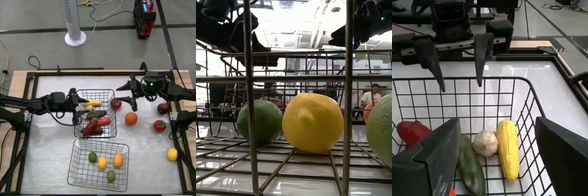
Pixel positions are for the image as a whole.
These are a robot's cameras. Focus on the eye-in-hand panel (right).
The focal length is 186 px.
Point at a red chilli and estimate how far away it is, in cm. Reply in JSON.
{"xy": [413, 131], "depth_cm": 33.1}
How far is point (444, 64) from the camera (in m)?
0.629
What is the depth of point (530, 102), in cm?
48.8
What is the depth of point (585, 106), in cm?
46.7
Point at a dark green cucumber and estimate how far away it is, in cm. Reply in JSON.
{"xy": [469, 165], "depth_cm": 31.3}
